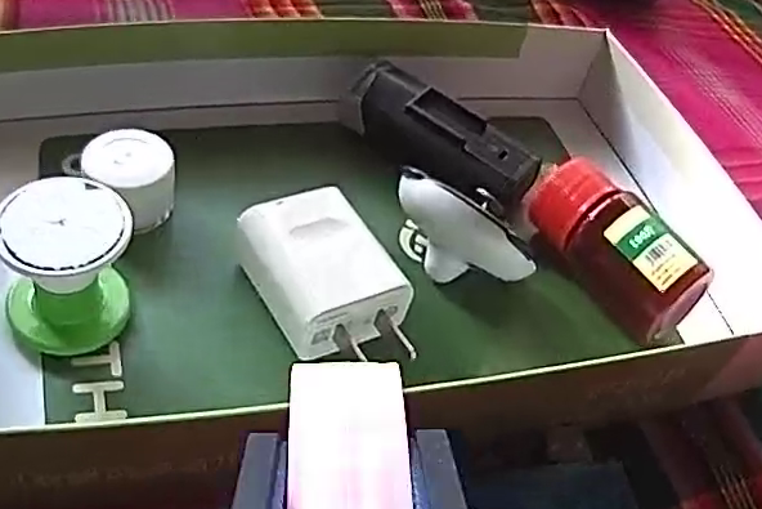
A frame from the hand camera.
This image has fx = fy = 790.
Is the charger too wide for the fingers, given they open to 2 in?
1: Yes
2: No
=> 2
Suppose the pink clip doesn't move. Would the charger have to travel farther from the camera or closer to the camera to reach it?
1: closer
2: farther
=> 1
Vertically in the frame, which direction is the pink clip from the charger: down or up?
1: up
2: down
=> 2
